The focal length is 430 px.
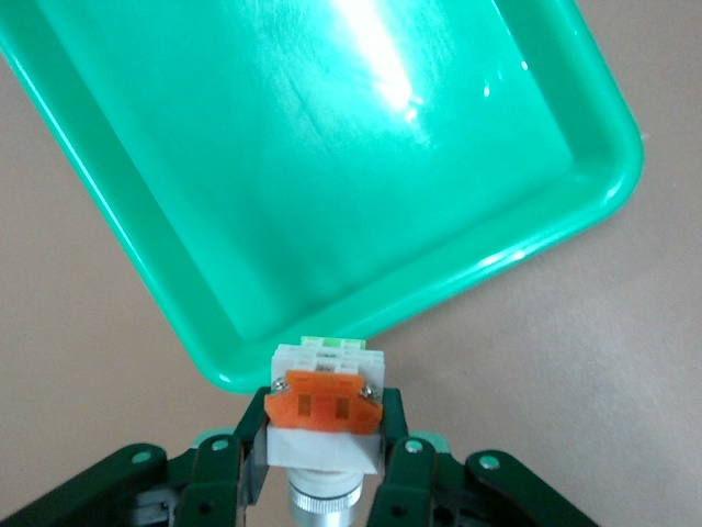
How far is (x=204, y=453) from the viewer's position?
11.3 cm

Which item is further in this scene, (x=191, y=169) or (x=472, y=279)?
(x=191, y=169)

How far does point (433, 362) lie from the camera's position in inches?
9.72

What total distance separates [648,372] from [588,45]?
16.9 centimetres

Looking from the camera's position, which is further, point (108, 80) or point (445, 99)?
point (108, 80)

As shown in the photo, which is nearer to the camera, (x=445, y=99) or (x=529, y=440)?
(x=445, y=99)

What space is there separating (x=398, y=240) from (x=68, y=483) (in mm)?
176

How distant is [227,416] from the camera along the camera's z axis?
0.914 feet

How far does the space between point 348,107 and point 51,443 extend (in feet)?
1.044

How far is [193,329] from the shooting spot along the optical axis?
245mm

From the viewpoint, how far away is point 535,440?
0.807 ft

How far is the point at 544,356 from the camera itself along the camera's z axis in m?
0.235

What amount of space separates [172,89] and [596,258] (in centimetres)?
24.9

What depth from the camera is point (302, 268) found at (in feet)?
0.811

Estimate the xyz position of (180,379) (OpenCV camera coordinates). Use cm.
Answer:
(-11.5, 7.3, 27.9)

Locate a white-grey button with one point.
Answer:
(326, 412)

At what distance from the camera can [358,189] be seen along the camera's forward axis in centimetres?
23.2

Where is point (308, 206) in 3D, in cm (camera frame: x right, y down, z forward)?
(-2.6, -3.4, 23.9)
